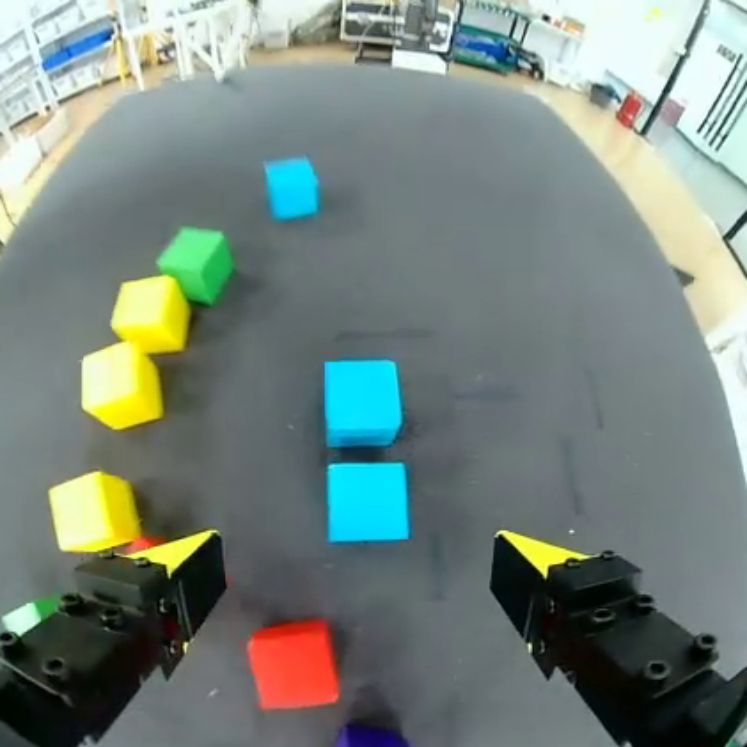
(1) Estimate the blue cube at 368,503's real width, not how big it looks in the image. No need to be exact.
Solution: That'd be about 3 centimeters.
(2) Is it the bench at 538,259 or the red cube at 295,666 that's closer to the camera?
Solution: The red cube is in front.
